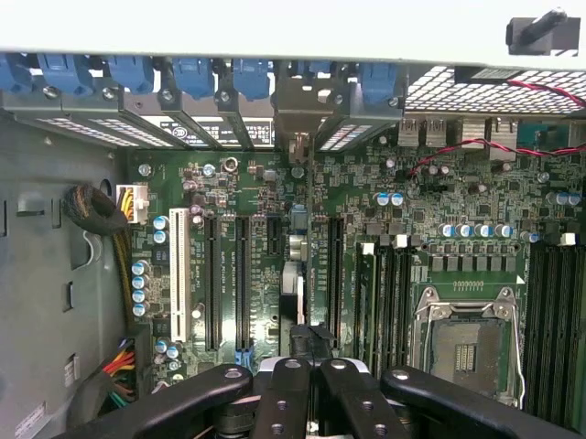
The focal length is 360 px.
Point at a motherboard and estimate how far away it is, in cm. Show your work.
Position in the image: (394, 251)
Opposite edges: (133, 244), (578, 277)
Apparent size = sqrt((578 - 133)**2 + (277 - 244)**2) = 446 px
Real size ~ 30.9 cm
Depth = focal length * real size / apparent size = 360 * 30.9 / 446 = 24.9 cm
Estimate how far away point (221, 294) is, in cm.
24.2
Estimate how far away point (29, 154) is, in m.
0.150
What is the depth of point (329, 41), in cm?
8.8
